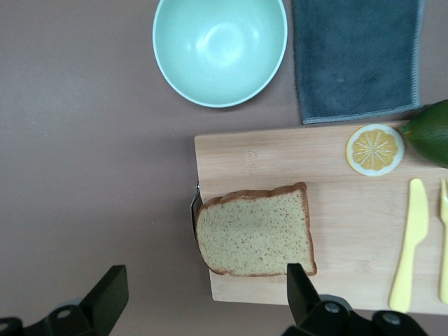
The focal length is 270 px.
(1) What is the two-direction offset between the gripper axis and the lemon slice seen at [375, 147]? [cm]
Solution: 17.6 right / 6.8 up
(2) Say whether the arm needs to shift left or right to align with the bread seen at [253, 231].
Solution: right
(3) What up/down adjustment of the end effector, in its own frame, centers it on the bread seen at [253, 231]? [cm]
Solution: 3.5 down
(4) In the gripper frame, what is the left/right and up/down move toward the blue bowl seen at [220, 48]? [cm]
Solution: 0.6 right / 17.7 up
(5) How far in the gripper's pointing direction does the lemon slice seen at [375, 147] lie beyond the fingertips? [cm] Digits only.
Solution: 13.7
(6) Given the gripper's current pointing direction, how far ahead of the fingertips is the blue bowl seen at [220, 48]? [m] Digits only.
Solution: 0.160
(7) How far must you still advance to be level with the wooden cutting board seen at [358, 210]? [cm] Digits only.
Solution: 15.1
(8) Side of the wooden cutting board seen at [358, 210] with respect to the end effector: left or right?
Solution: right
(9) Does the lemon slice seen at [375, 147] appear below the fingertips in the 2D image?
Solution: no
